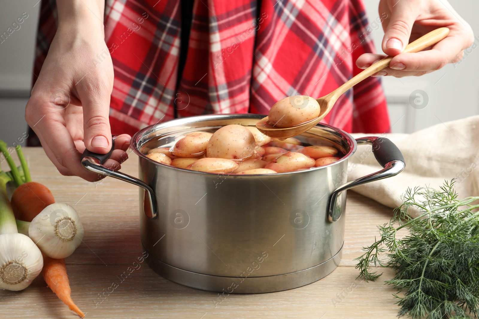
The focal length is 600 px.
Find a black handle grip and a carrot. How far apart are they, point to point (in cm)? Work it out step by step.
Black handle grip: at (100, 156), depth ≈ 56.0 cm
Carrot: at (30, 200), depth ≈ 62.3 cm
Gap in the image plane ≈ 9.8 cm
Depth gap = 62.3 - 56.0 = 6.3 cm
Straight-line distance = √(gap in the image plane² + depth gap²) = √(9.8² + 6.3²) = 11.7 cm
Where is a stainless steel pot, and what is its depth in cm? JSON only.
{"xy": [245, 212], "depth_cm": 50.7}
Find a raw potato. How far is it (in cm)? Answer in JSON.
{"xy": [291, 162], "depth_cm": 56.2}
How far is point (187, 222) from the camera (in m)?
0.522
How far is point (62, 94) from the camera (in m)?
0.615
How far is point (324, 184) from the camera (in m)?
0.527
